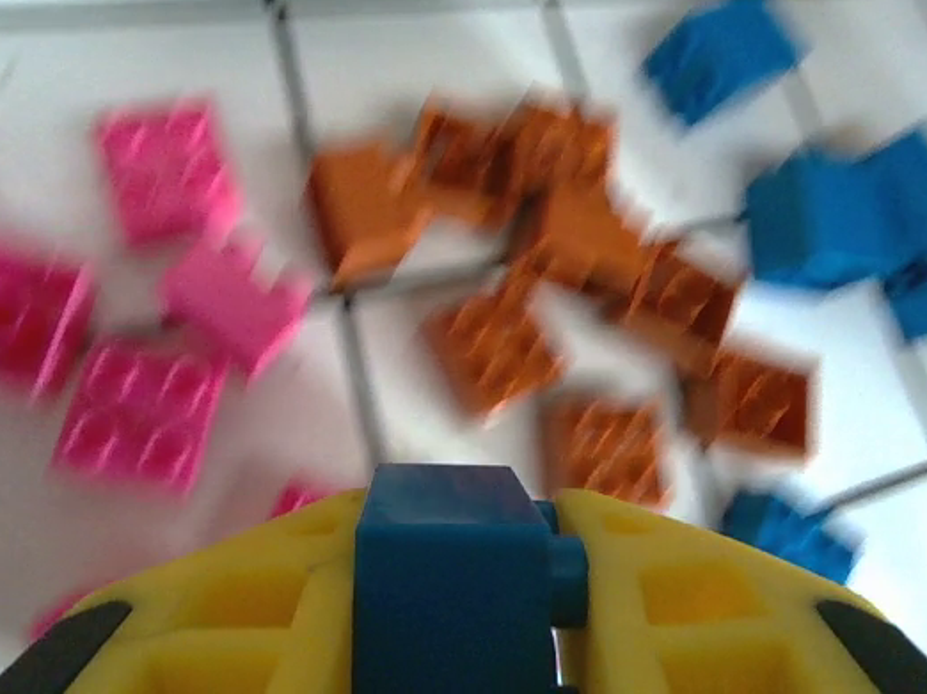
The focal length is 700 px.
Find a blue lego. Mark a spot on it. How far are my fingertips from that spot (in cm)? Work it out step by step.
Where the fingertips would meet: at (456, 527), depth ≈ 9.4 cm
Blue lego: at (446, 559), depth ≈ 7.1 cm
Forward = object depth − fingertip depth = 7.1 − 9.4 = -2.3 cm
Right of the fingertips ≈ -0.1 cm
Down from the fingertips ≈ -0.5 cm
Total distance = √(forward² + right² + down²) = √((-2.3)² + (-0.1)² + (-0.5)²) = 2.4 cm
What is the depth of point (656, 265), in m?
0.216
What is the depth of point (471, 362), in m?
0.190
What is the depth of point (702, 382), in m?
0.218
